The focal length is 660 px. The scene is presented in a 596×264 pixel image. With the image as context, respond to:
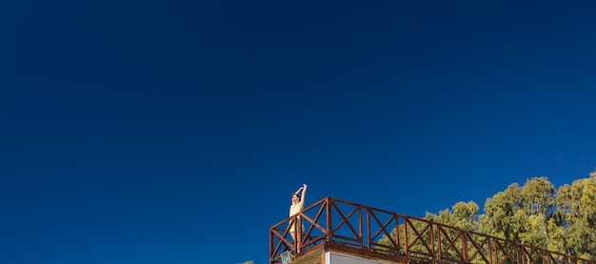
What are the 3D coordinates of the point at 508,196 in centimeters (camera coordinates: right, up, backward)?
(1116, -343, -3497)

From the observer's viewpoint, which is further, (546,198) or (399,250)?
(546,198)

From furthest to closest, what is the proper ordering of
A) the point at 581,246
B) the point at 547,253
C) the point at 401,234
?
the point at 401,234 > the point at 581,246 > the point at 547,253

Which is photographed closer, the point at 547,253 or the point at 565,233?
the point at 547,253

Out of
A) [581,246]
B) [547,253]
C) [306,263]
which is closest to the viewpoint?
[306,263]

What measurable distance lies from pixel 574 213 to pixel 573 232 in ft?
5.81

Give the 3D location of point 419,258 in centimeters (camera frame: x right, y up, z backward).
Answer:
(284, -296, -1545)

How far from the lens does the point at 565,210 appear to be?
33938 mm

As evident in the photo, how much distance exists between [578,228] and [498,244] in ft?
53.1

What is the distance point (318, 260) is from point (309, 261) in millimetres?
333

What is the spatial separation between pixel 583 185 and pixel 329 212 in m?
23.7

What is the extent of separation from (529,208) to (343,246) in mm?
24267

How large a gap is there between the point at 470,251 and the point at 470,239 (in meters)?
17.5

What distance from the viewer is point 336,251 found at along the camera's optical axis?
1380 centimetres

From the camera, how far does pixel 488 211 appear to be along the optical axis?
34.2 metres

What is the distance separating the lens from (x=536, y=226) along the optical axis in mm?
32875

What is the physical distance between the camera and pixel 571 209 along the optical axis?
33.4 meters

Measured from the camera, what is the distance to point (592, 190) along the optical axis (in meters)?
32.2

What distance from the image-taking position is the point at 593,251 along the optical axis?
31250 millimetres

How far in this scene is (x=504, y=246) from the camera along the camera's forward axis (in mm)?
30609

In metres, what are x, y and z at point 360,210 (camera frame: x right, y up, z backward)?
(1.38, -1.72, -14.59)

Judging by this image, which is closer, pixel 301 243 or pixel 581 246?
pixel 301 243

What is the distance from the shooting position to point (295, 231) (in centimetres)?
1481
